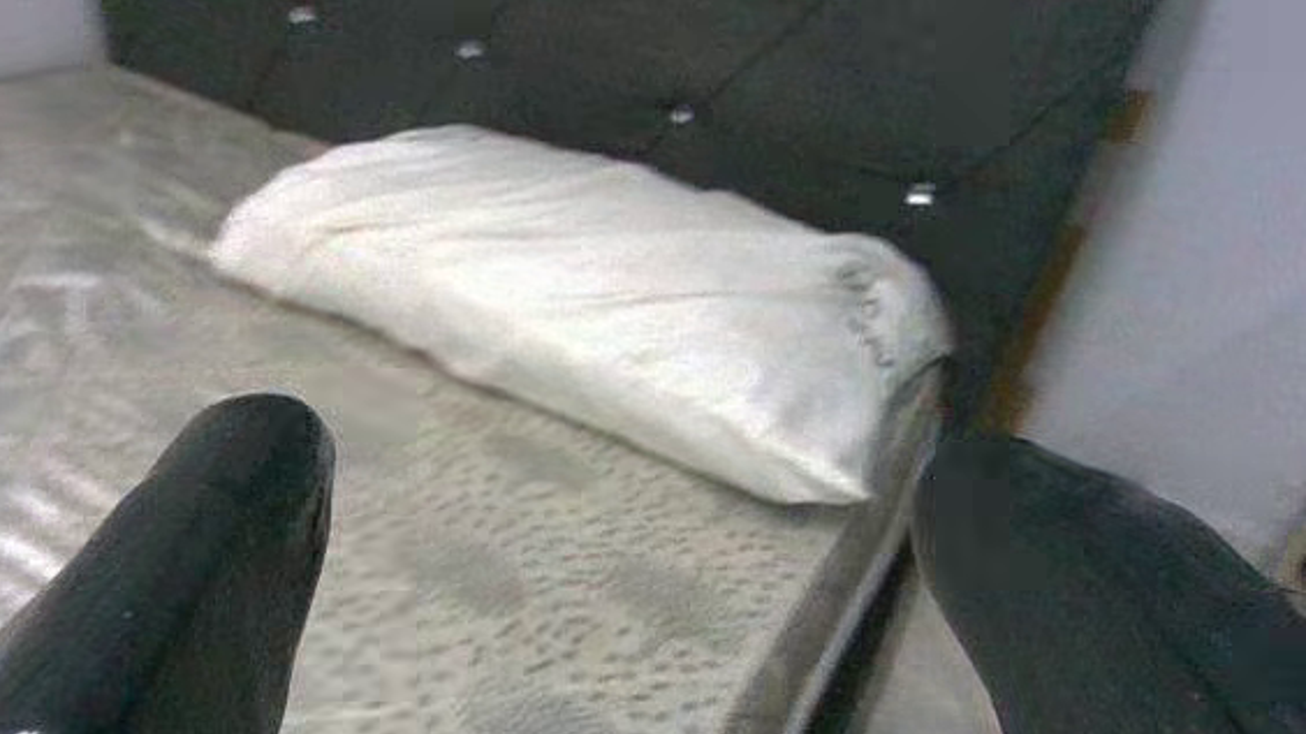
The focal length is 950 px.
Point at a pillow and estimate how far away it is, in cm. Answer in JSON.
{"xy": [589, 288], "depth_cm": 78.6}
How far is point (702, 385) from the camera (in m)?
0.734
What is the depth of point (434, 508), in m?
0.719
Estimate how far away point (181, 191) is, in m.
1.158
